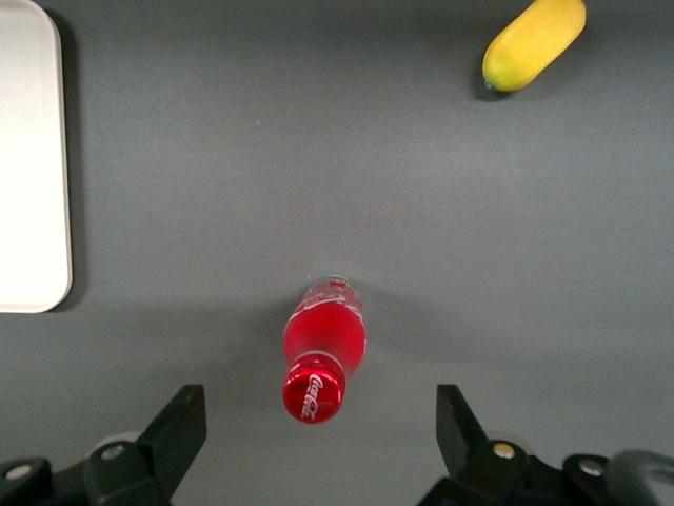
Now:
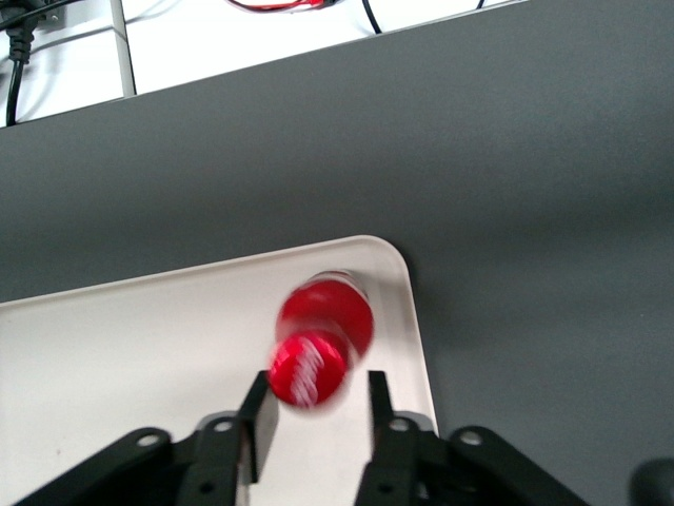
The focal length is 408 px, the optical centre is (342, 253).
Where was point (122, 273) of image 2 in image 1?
out of view
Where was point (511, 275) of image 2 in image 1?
[156, 67]
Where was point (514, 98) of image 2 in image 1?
out of view
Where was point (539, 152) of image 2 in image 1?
out of view
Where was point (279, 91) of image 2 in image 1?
out of view
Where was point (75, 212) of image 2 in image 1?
out of view
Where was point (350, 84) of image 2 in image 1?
out of view
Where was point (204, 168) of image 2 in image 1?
out of view
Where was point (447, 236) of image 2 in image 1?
[106, 19]
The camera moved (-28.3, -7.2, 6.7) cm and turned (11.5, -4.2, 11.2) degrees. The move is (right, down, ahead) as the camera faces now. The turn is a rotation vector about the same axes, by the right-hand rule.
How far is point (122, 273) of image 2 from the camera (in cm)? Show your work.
Same point in image 1: out of view, so can't triangulate
Estimated depth: about 33.9 cm
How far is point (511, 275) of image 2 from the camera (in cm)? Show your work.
Same point in image 1: (156, 67)
Lens distortion: small
Without the rotation = (156, 67) rotated by (-11.5, 4.2, -11.2) degrees = (178, 195)
Shift in x = 178 - 511 = -333 px
Pixels from centre = 178 - 342 = -164 px
Depth = (focal length * move right - pixels from centre * move ahead) / shift = (408 * (-28.3) - (-164) * 6.7) / (-333) = (-11546.4 - (-1098.8)) / (-333) = -10447.6 / (-333) = 31.4 cm
